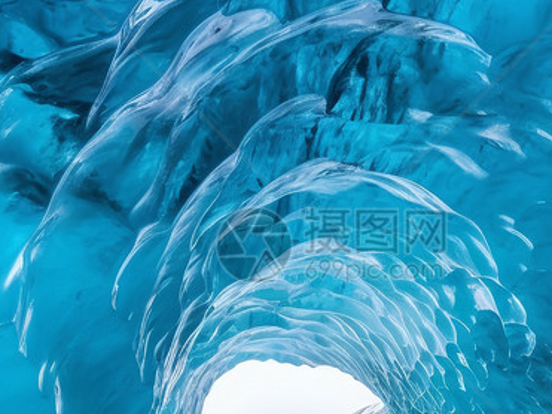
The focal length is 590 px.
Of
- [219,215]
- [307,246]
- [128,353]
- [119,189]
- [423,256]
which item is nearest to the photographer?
[119,189]

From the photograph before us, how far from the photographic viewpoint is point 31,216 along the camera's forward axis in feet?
11.6

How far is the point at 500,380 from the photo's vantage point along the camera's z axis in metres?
6.58

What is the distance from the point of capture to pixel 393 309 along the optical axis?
8.77 metres

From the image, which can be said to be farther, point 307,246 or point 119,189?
point 307,246

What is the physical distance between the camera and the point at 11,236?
3.47 metres

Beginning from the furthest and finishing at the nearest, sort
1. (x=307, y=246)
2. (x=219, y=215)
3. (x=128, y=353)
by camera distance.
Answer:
(x=307, y=246) → (x=219, y=215) → (x=128, y=353)

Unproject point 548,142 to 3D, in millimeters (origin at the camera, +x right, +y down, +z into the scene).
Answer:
(1953, -458, 4097)

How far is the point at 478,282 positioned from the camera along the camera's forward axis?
6173mm

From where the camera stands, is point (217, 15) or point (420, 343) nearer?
point (217, 15)

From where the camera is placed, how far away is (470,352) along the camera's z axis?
6974mm

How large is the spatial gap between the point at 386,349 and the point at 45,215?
798 cm

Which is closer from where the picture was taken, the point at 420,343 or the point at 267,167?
the point at 267,167

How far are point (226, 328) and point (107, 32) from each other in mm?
9211

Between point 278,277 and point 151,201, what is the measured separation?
517 centimetres

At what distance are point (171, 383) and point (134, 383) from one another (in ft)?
11.9

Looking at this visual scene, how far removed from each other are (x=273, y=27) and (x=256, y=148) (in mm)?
1309

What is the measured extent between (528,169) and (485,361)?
314cm

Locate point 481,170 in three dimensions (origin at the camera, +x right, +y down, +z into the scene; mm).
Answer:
(1727, -298, 4832)

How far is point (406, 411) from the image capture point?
11177 millimetres

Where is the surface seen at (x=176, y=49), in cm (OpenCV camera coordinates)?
(-50, -80, 317)

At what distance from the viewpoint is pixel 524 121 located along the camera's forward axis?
4029mm

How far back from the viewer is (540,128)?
403 centimetres
